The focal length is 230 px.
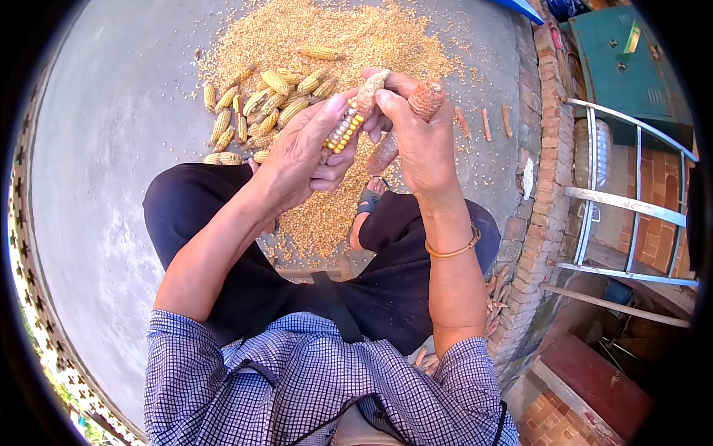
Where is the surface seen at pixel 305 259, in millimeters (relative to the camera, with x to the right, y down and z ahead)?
(-174, 130, 756)

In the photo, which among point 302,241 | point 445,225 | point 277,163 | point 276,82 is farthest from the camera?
point 302,241

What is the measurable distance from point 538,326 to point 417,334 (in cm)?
131.0

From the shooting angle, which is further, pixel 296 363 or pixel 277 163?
pixel 296 363

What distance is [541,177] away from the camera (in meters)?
0.83

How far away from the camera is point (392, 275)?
1.253 feet

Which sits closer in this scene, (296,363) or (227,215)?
(227,215)

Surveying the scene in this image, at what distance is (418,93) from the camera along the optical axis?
154 mm

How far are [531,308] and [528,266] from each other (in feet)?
0.94

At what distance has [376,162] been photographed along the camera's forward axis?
0.25 m

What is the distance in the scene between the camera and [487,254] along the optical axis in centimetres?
30.4

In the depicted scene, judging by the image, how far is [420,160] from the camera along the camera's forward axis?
177 mm

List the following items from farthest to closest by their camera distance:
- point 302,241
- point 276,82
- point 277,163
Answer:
point 302,241 > point 276,82 > point 277,163

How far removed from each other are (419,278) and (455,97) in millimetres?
722

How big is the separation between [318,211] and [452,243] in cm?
54.5

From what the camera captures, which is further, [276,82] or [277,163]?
[276,82]

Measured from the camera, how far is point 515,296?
925mm

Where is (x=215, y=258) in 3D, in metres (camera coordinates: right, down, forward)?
(-0.152, 0.041, 0.210)

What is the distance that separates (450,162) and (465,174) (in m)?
0.70

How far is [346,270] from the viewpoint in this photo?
2.191 ft

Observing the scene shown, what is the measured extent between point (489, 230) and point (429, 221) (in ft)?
0.43

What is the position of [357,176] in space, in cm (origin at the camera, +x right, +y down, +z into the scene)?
(0.0, -13.7, 70.5)

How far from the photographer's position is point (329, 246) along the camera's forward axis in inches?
29.94
